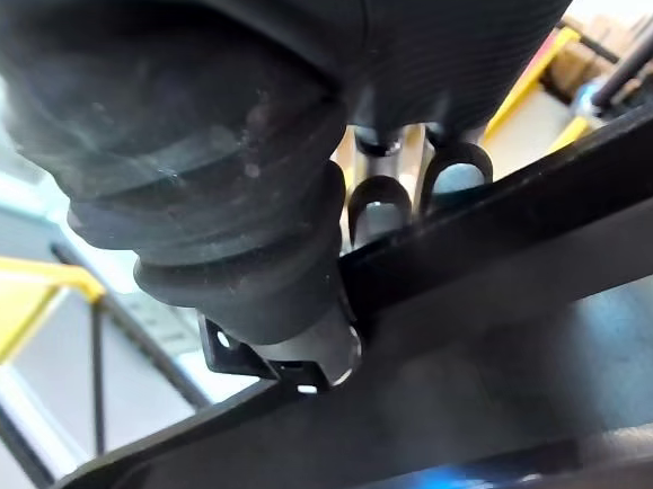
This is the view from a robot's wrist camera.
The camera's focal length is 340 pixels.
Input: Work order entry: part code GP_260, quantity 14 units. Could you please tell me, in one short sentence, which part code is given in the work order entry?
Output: The part code is GP_260.
Input: How far back from the lens is the dark housing near (477, 347)? Report lengths in m. No need to be exact. Answer in JSON.
Output: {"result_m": 0.12}
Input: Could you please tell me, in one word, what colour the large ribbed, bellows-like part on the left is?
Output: Black
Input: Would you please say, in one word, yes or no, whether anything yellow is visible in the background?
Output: Yes
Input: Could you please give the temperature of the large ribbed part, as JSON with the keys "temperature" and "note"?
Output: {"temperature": null, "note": "I can't tell the temperature from a photo."}
